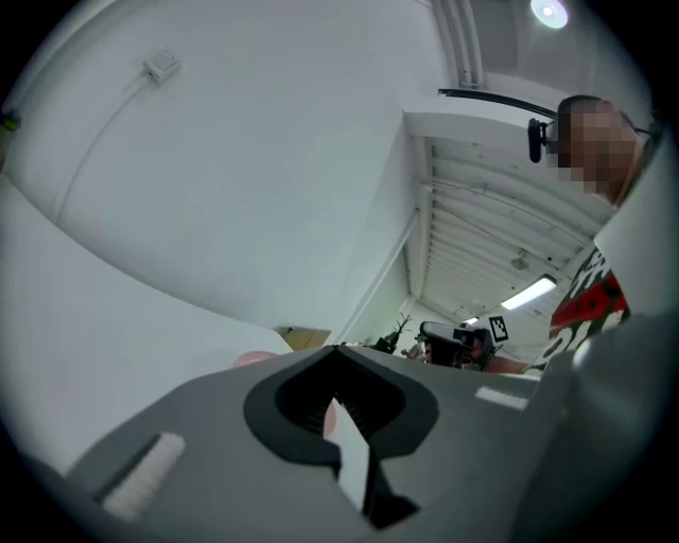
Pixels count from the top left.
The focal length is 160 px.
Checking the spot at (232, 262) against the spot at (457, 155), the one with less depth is the spot at (232, 262).
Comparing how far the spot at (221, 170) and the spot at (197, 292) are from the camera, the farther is the spot at (197, 292).
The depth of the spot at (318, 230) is 79.9 cm.
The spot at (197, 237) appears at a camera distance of 41.3 cm.
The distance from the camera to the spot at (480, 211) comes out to 136.2 cm.
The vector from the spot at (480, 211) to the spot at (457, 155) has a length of 68.2 cm.
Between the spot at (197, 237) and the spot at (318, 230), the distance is 53.1 cm.
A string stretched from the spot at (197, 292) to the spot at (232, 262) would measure 17.1 cm.
